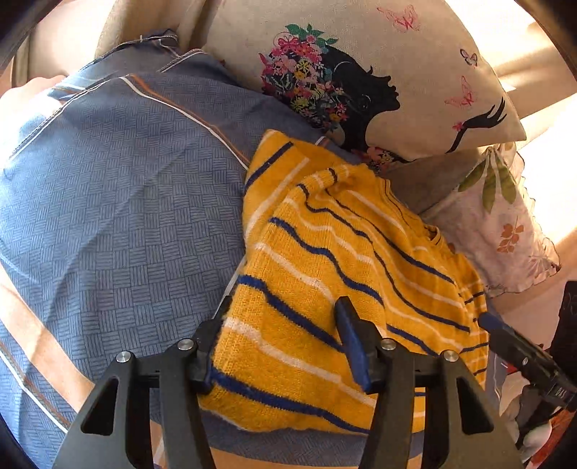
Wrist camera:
What's the camera's distance to pixel (222, 57) (cm)? Leave out the unit. -> 20.3
Depth to pixel (330, 305), please. [cm] Leave out the unit. -> 11.3
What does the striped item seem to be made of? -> It seems to be made of soft knitted fabric.
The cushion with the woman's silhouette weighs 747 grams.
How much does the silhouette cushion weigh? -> The silhouette cushion weighs 747 grams.
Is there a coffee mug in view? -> No, there isn't.
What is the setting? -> It looks like a bed or couch covered with a patterned cloth.
Give me the depth of the blue checked bedsheet at (119, 202). [cm] Leave out the unit. -> 10.9
